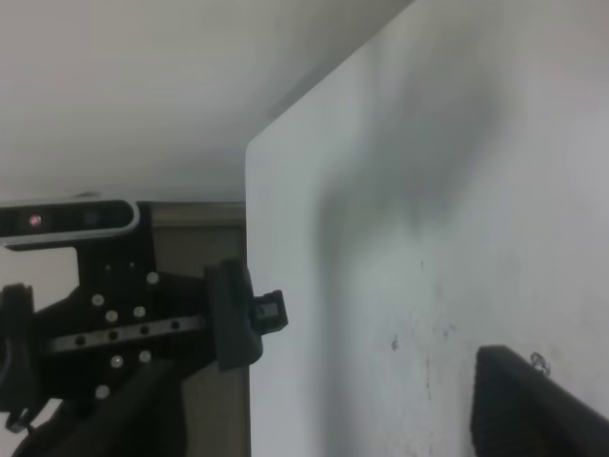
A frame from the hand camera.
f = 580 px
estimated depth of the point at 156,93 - 25.2in
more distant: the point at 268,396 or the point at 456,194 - the point at 268,396
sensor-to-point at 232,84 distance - 24.7in
